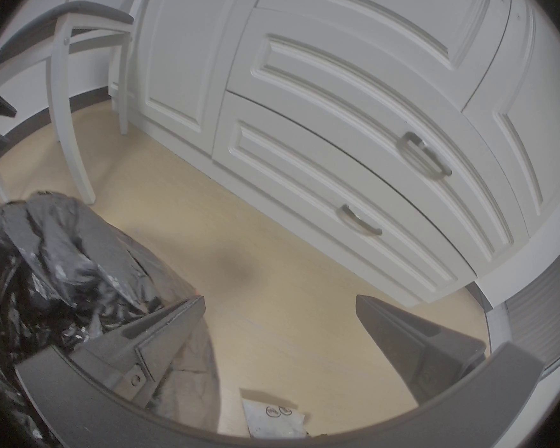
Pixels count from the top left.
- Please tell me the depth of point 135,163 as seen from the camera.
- 15.2 in
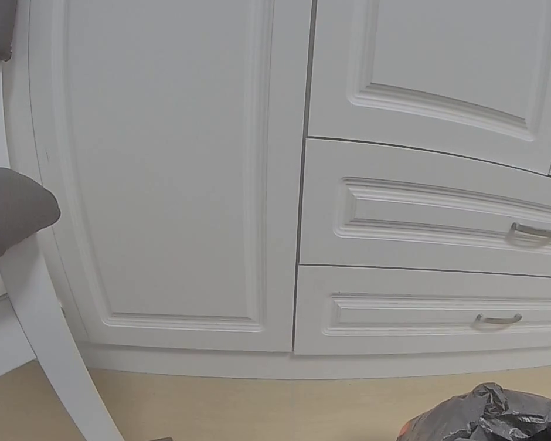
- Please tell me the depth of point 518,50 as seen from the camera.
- 13.3 in
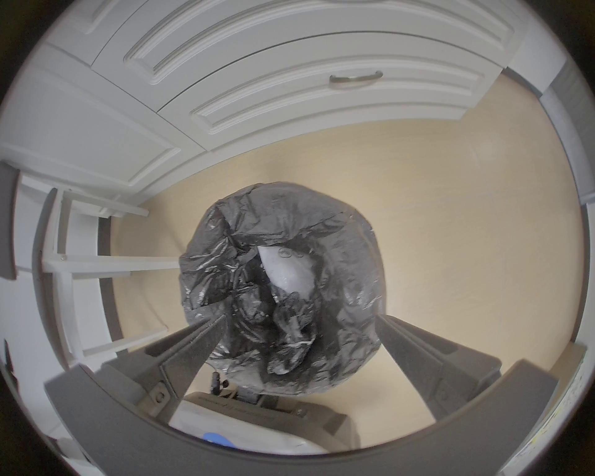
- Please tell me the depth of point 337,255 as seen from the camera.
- 5.3 in
